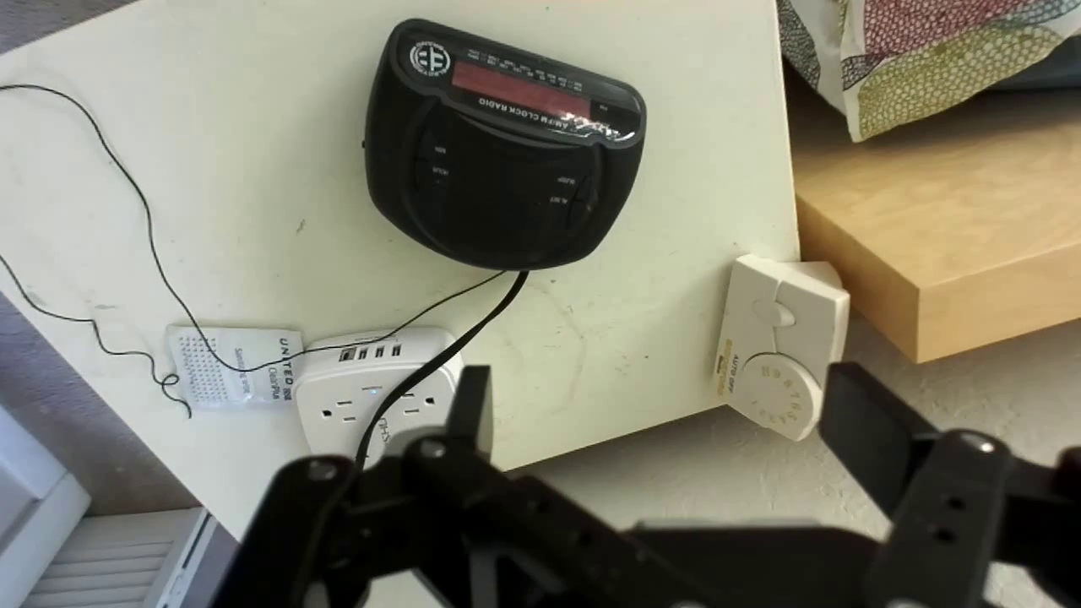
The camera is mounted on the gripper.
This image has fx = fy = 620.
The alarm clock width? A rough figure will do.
0.13 m.
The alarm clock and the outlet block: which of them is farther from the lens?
The outlet block.
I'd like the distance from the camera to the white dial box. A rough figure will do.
0.38 m.
